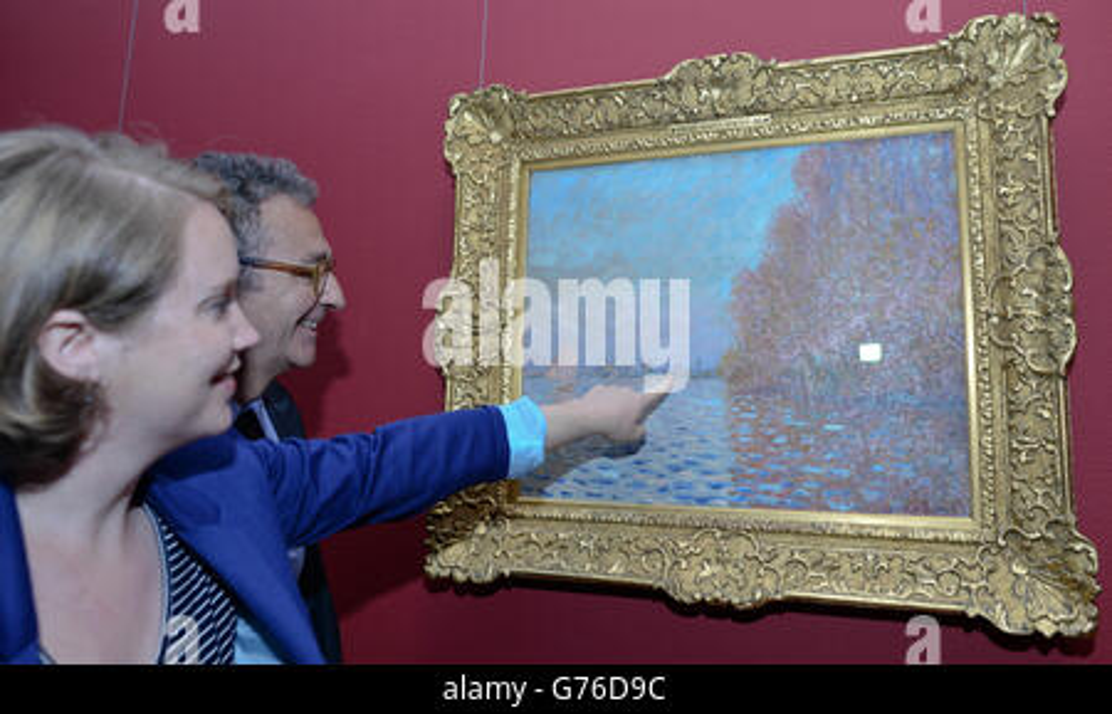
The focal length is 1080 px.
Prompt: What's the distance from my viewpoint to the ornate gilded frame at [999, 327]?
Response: 1.557 meters

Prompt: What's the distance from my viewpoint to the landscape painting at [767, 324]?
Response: 1.672 meters

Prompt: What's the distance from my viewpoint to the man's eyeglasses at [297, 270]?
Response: 1.629 meters

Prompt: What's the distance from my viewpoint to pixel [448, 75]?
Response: 1.970 meters

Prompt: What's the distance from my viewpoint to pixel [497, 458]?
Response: 1.528 meters

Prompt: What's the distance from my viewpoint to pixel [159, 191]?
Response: 1.141 meters

